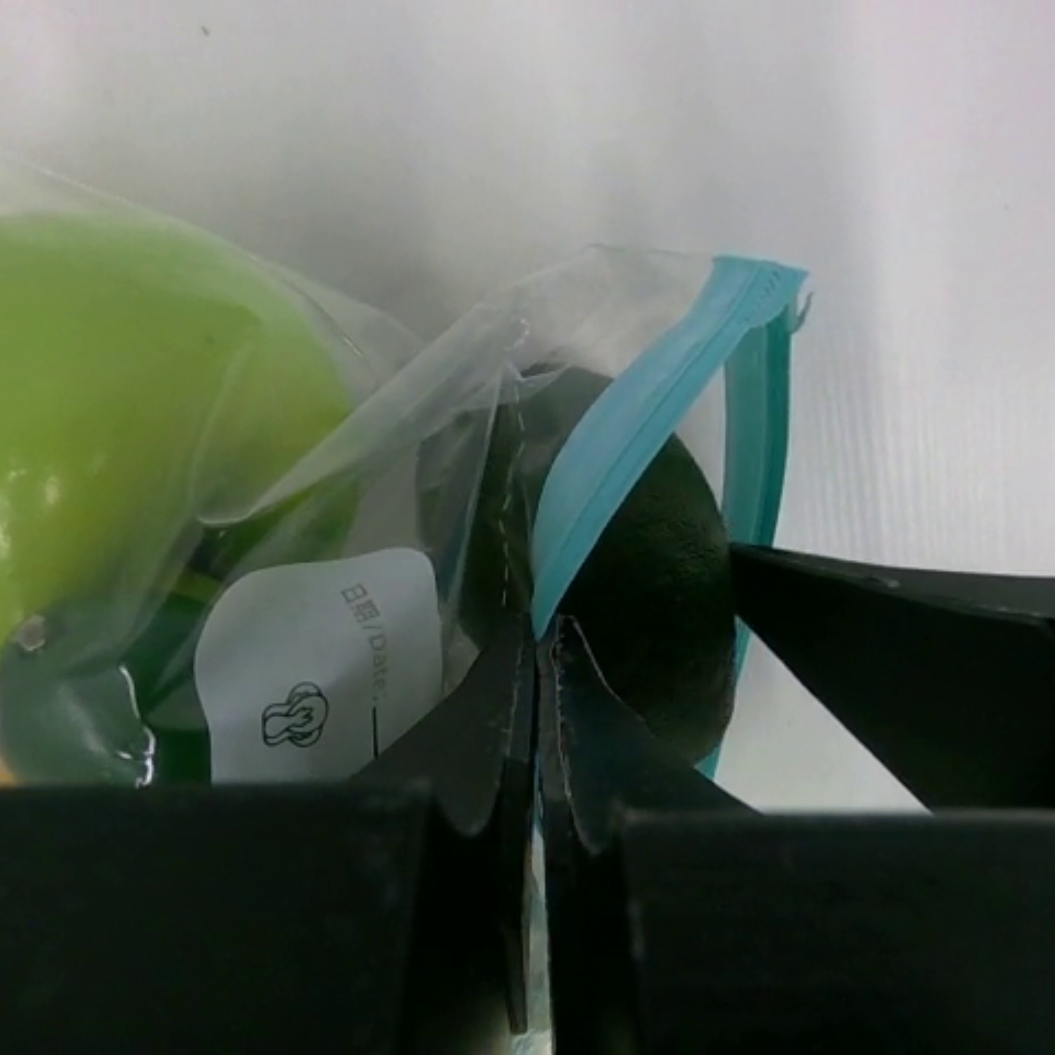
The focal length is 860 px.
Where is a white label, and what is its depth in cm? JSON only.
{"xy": [317, 660], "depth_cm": 11.8}
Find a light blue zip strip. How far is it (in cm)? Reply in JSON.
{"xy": [748, 295], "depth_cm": 13.9}
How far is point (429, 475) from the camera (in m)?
0.151
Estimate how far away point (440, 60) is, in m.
0.183
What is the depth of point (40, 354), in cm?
16.4
